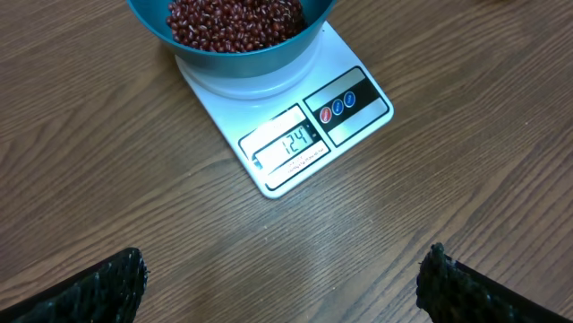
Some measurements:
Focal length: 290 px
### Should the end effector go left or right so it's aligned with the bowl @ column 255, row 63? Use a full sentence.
To grasp the bowl @ column 255, row 63, the jaws have to slide left.

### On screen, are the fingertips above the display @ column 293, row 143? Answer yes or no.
No.

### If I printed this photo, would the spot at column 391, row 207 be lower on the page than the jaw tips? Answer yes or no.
No.

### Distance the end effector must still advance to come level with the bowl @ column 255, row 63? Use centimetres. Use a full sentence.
Depth-wise, along the approach, the bowl @ column 255, row 63 lies in front of the fingers by 15.3 cm.

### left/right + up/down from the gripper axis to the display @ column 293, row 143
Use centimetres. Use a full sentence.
In the gripper frame, pointing the fingers straight at the display @ column 293, row 143 calls for a shift of 0.5 cm right and 3.0 cm down.

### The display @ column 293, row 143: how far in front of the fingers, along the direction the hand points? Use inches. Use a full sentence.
Along the gripper's pointing direction, the display @ column 293, row 143 lies ahead of the fingertips by 7.0 in.

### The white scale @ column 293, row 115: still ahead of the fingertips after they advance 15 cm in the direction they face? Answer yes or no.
yes

